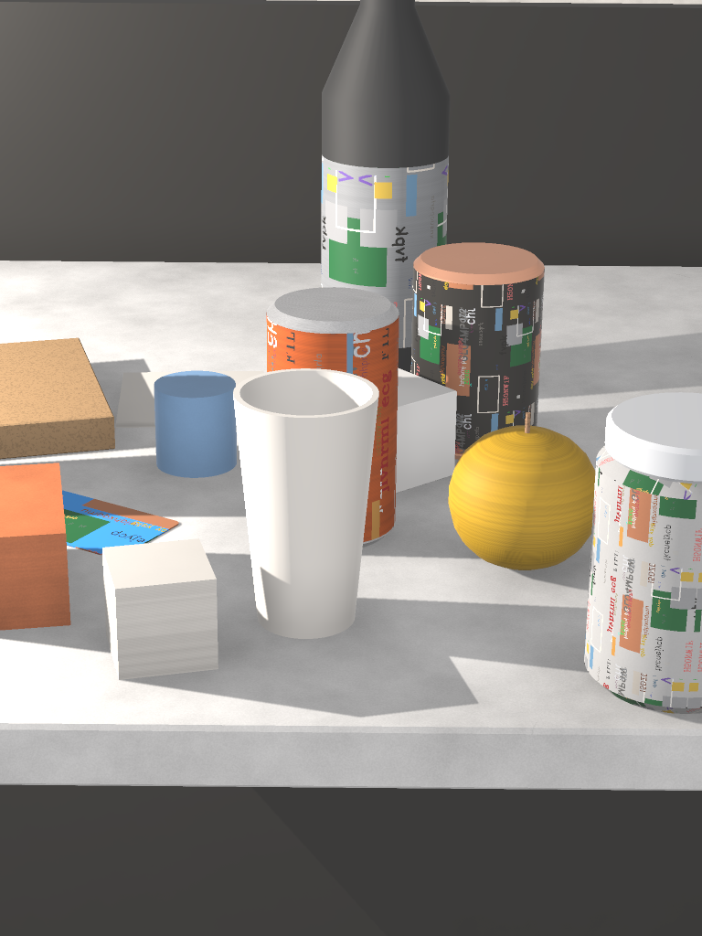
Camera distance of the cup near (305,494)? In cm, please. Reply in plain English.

Maybe 83.2cm.

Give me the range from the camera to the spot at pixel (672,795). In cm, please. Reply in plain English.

Its depth is about 162.7cm.

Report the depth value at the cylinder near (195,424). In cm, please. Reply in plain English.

Its depth is about 103.3cm.

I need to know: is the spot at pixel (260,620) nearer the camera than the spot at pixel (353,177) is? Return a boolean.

True

